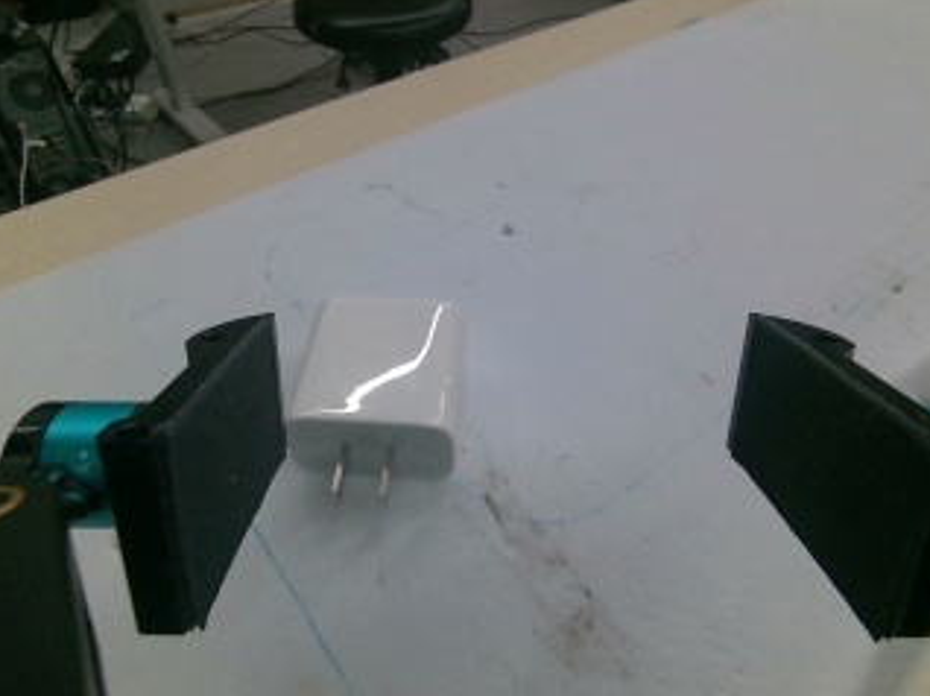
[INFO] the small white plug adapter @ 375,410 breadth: 4.6 cm
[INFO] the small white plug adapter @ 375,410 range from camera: 16.9 cm
